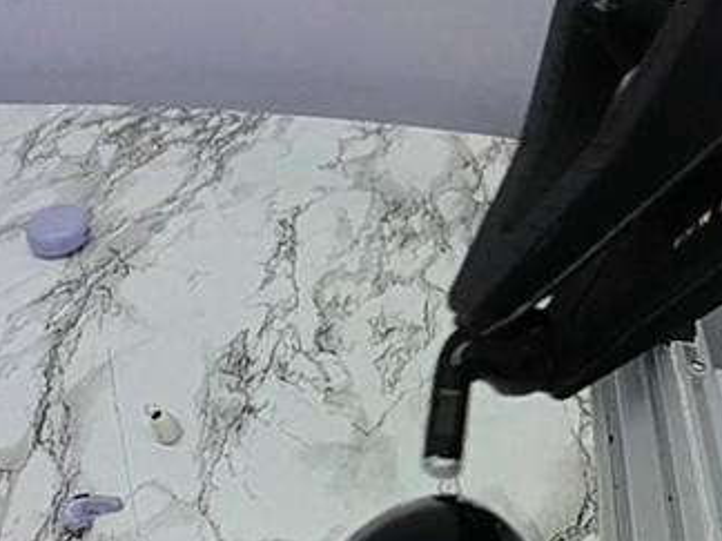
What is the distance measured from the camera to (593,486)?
372 millimetres

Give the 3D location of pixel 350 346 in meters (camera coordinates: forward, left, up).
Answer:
(0.454, 0.006, -0.046)

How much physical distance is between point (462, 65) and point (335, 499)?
47.2 centimetres

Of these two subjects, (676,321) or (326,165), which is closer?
(676,321)

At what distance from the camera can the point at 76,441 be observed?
39.1 cm

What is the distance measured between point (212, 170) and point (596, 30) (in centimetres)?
51.9

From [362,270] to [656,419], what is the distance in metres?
0.218

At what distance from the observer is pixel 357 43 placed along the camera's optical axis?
708 mm

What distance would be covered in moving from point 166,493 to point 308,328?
143 millimetres

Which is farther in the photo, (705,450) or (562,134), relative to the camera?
(705,450)

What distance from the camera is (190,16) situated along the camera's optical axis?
28.19 inches

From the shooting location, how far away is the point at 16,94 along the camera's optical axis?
0.797 meters

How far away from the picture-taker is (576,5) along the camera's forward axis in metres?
0.128

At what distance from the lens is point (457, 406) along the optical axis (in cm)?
11.4

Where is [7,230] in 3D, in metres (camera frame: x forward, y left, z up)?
(0.550, 0.277, 0.037)

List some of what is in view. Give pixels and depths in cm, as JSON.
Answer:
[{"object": "lilac case", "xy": [61, 230], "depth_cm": 52.3}]

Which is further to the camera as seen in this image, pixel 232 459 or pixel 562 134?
pixel 232 459

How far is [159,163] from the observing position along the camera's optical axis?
629 mm
